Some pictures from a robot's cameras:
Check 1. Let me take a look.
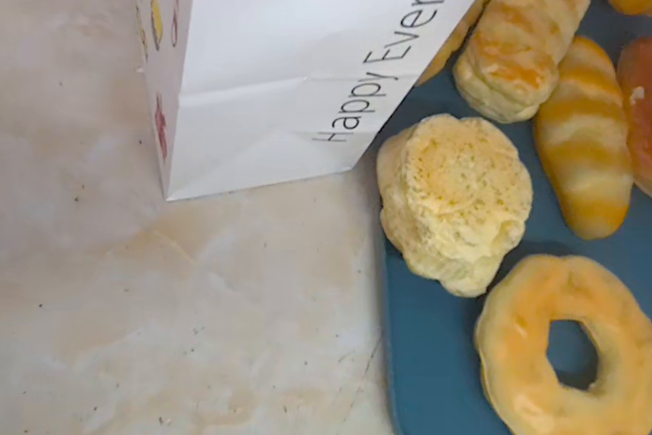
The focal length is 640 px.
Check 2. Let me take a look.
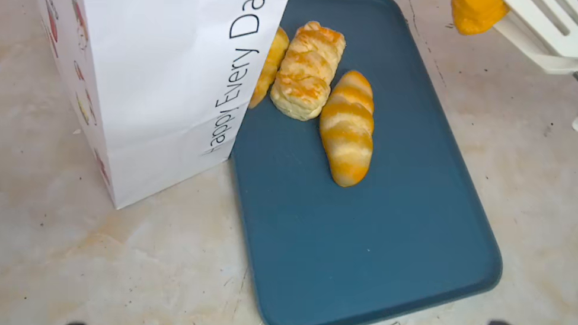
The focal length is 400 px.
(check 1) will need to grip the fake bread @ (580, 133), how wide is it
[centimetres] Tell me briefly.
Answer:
5.5 cm wide.
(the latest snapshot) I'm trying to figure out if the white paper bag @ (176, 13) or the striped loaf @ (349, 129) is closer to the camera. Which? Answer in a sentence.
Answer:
It looks like the white paper bag is nearer.
